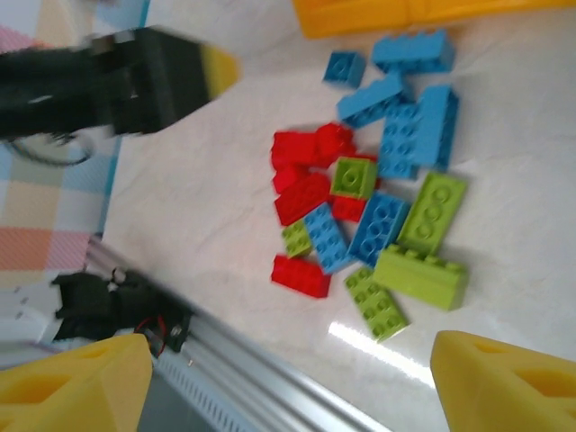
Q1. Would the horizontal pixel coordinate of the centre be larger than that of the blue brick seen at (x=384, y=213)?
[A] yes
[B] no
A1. B

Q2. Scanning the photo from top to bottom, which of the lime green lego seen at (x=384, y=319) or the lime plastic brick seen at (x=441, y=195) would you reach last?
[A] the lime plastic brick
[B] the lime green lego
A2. B

